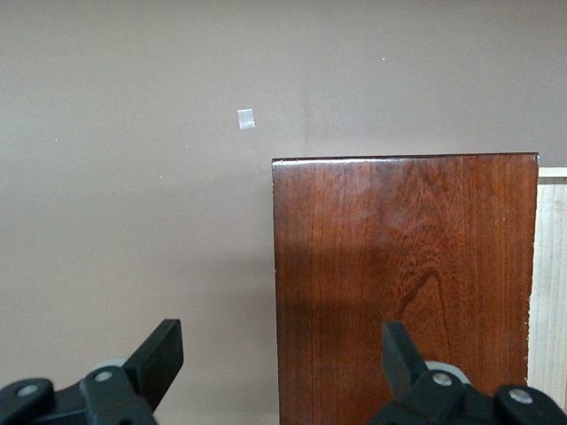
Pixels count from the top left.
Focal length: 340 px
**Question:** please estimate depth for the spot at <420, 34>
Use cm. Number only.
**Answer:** 51.5

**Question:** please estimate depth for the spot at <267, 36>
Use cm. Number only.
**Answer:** 52.5

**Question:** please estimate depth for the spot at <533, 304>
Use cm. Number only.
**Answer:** 42.8

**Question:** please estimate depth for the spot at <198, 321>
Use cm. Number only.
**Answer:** 57.6

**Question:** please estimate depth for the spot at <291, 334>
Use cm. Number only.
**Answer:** 35.5

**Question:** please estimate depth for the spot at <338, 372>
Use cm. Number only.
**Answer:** 35.7

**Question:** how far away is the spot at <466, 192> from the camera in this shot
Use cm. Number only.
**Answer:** 33.2

